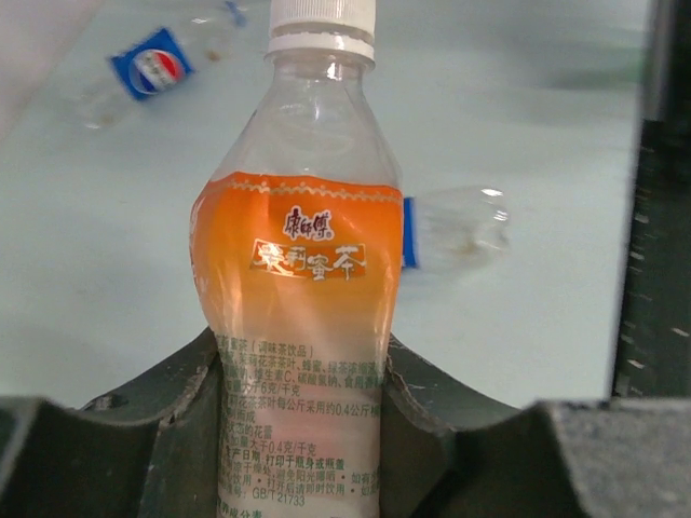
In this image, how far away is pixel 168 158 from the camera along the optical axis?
49.6 cm

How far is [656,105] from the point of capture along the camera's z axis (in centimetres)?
42.0

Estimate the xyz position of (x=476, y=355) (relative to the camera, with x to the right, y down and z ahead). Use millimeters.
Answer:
(97, 72, 353)

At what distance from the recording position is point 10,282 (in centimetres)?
46.2

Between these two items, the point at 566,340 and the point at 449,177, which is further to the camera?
the point at 449,177

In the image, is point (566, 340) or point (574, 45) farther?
point (574, 45)

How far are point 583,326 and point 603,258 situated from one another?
0.192 feet

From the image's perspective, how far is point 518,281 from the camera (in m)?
0.373

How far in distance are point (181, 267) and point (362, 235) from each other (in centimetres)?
37.2

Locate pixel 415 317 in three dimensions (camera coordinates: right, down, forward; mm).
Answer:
(54, 47, 373)

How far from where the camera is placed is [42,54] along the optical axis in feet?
2.014

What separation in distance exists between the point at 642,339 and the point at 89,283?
47.5cm

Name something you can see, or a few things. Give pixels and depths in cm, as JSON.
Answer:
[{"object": "orange bottle", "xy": [307, 260], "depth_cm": 9.3}]

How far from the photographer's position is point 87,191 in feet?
1.634

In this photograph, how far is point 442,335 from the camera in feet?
1.192

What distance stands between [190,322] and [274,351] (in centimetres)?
34.0

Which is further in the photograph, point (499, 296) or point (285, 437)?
point (499, 296)

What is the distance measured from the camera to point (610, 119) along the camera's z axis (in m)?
0.424
